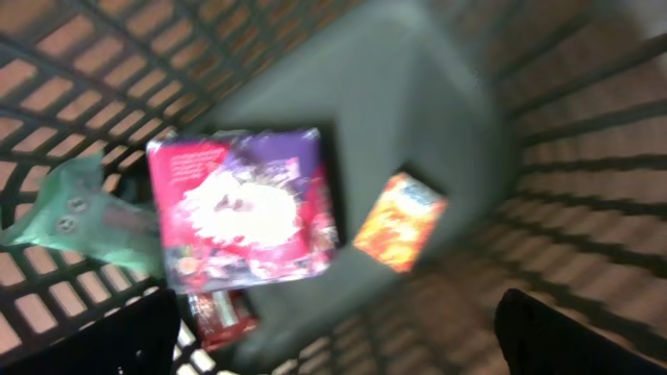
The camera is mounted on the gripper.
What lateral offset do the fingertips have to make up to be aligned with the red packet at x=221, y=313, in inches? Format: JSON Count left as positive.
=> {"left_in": 4}
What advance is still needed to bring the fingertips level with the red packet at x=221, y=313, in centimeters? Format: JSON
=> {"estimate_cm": 15}
